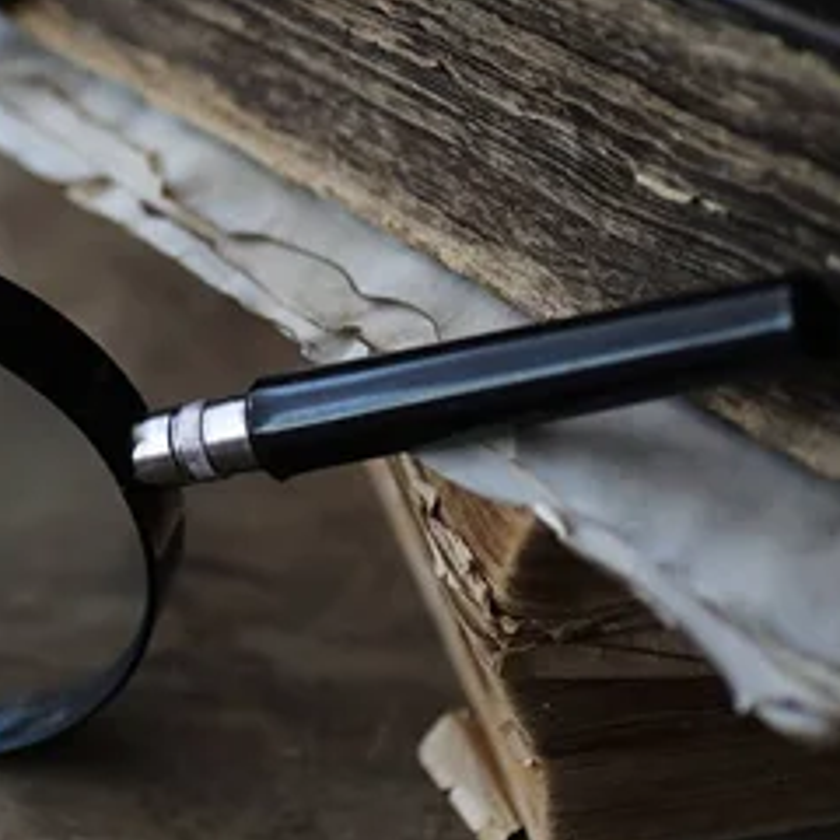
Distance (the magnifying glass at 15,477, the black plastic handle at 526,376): 0.123m
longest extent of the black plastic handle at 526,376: 0.070m
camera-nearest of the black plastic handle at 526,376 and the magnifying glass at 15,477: the black plastic handle
